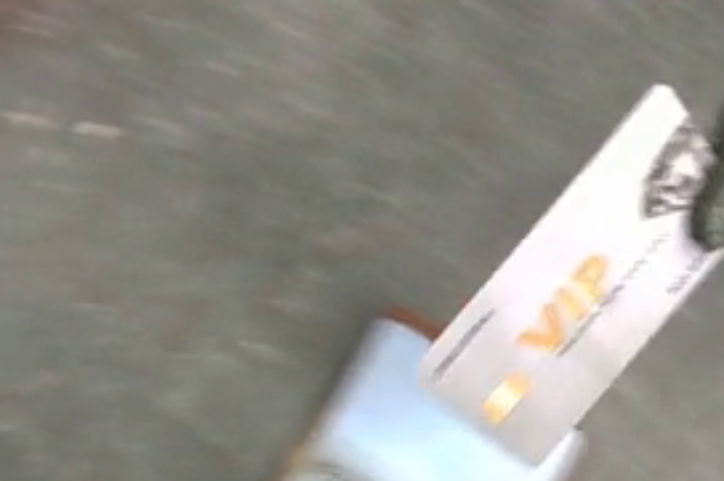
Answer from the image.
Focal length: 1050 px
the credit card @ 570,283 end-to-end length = 8 cm
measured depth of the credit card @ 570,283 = 24 cm
